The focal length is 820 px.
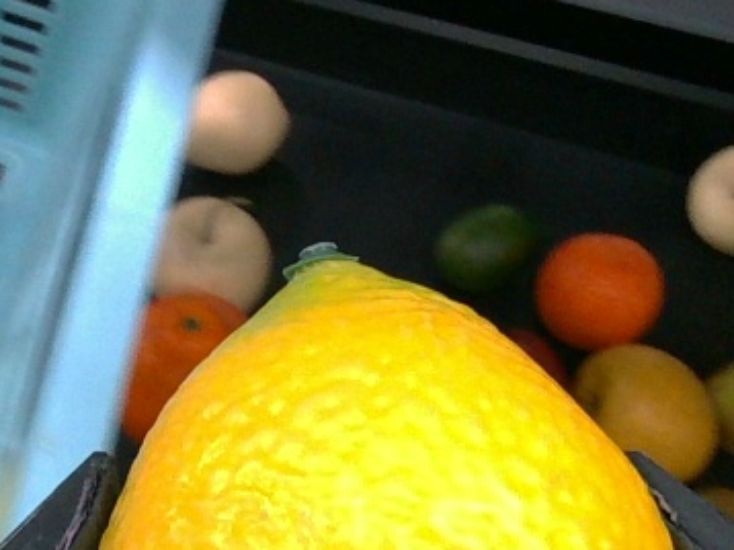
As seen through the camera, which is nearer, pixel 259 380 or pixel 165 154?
pixel 259 380

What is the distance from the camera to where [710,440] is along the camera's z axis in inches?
19.59

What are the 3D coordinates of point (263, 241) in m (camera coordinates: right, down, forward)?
(-0.070, -0.023, 0.547)

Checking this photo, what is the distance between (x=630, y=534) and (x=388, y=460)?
0.025 m

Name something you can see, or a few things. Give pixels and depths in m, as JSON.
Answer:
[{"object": "lemon", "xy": [396, 499], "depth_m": 0.065}]

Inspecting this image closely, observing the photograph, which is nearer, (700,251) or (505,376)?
(505,376)

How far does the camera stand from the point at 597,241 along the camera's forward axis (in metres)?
0.580

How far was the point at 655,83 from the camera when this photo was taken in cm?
70.3

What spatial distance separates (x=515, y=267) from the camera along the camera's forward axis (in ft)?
1.990

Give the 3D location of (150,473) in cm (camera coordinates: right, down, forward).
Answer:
(-2.0, 1.8, 7.4)

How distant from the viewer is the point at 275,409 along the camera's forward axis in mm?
70

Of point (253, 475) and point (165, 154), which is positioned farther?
point (165, 154)

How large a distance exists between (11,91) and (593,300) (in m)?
0.379

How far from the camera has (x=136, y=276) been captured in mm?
201

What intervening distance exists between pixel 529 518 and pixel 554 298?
513 millimetres

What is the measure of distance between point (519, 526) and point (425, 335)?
0.063ft

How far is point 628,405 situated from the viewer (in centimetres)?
49.0

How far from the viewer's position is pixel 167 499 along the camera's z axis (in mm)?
69
